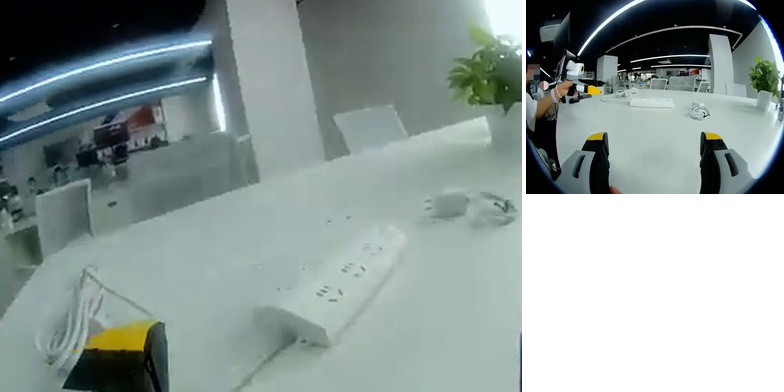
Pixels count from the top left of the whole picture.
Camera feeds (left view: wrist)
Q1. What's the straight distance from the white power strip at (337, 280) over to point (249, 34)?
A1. 2.65 m

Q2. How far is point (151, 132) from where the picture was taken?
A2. 4.34 m

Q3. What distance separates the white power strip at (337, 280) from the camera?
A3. 0.29 m

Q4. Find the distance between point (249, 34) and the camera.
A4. 2.50 m

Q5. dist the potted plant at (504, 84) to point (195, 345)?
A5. 0.87 m

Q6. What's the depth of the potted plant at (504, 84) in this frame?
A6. 0.61 m

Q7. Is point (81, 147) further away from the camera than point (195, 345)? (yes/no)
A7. yes

